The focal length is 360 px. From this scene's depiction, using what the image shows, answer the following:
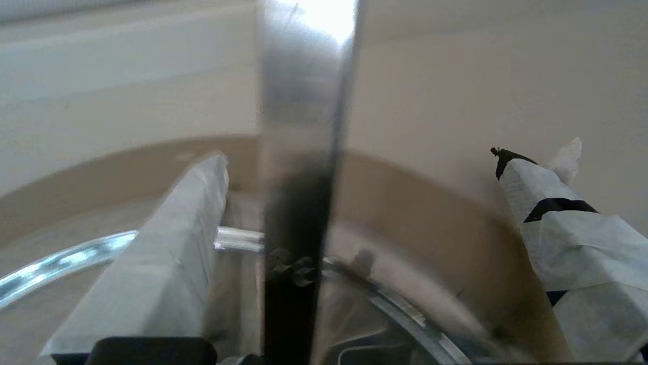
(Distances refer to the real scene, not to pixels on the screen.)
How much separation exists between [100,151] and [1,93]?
5.7 cm

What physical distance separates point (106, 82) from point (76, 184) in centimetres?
5.0

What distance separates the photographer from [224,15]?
5.51 inches

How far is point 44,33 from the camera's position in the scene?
0.455 ft

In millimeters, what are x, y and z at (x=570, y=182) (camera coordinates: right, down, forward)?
(87, 0, 121)

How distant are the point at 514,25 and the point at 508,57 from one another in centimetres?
2.0

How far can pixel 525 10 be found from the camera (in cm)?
15.6

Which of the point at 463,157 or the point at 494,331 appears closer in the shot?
the point at 494,331

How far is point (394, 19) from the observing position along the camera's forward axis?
0.494 feet

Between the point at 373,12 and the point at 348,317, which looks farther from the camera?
the point at 373,12

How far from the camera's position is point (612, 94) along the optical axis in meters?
0.137

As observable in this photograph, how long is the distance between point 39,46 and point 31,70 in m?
0.014

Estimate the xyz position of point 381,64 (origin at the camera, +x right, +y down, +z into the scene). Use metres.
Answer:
(0.025, -0.050, 0.150)

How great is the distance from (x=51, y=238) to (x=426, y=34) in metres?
0.165

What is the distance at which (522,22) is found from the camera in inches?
6.09

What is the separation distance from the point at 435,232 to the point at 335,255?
0.033 meters

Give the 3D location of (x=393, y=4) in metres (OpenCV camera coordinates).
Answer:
(0.029, -0.074, 0.145)

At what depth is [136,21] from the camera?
0.137 meters

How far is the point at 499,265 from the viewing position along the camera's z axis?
10.8 cm

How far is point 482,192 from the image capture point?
12.1 cm

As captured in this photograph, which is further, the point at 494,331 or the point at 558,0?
the point at 558,0
